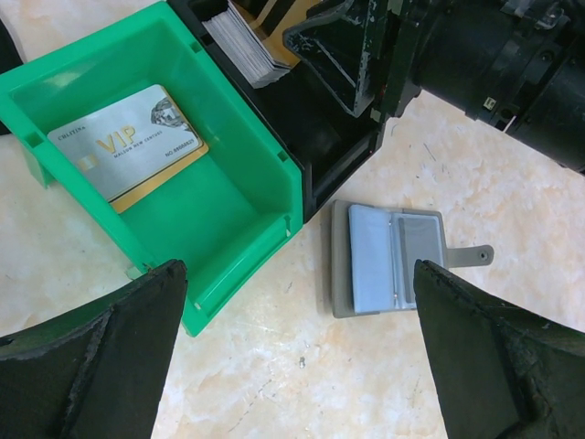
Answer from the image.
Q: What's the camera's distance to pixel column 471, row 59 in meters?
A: I'd estimate 0.182 m.
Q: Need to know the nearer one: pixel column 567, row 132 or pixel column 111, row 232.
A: Looks like pixel column 567, row 132.
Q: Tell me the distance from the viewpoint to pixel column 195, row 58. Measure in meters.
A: 0.257 m or so.
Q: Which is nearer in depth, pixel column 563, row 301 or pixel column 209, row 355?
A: Pixel column 209, row 355 is closest.
